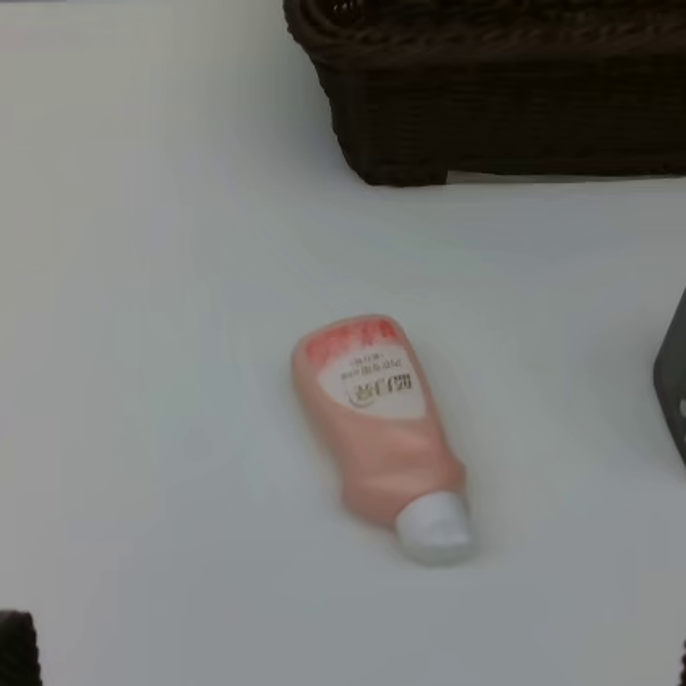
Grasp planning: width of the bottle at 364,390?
I'd put it at 4.6 centimeters.
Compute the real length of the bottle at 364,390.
I'd guess 11.6 centimeters.
